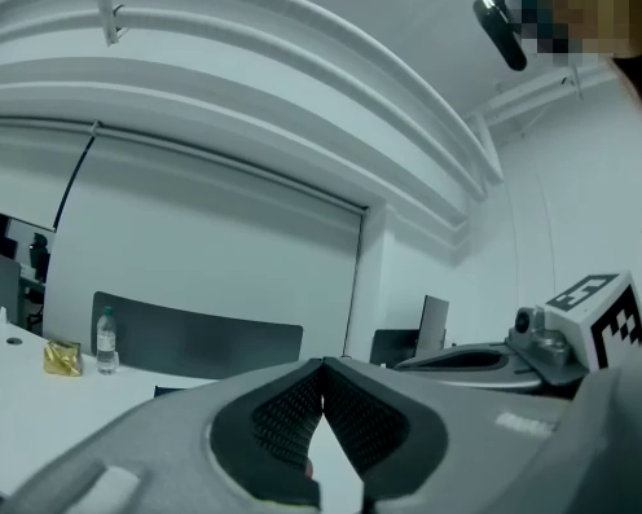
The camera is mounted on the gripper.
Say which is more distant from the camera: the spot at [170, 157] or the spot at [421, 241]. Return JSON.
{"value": "spot at [421, 241]"}
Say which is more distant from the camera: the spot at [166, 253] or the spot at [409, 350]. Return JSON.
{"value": "spot at [409, 350]"}
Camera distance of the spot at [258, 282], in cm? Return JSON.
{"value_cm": 100}
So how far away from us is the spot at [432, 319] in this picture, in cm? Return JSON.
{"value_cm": 97}
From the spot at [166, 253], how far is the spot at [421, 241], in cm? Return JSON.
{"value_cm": 165}
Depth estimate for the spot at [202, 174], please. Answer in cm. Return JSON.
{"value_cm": 92}
